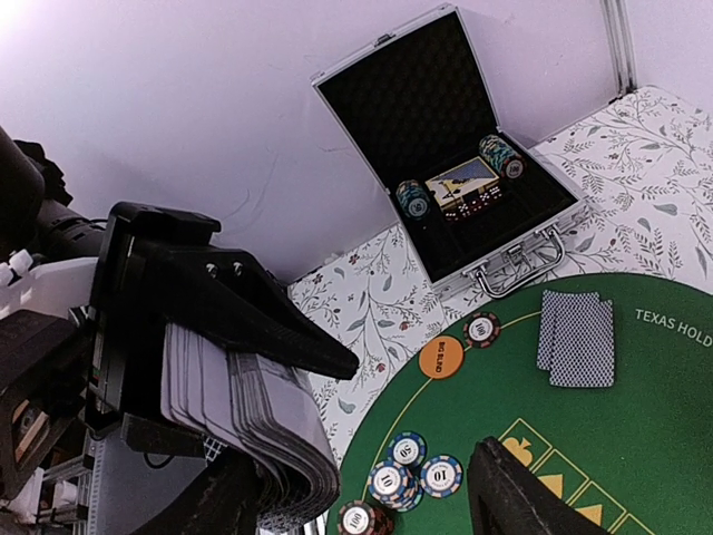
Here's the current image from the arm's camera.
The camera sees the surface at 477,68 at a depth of 44.2 cm.
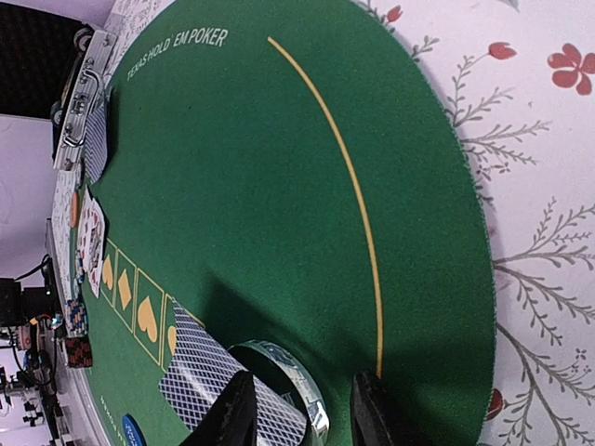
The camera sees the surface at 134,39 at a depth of 26.8 cm.
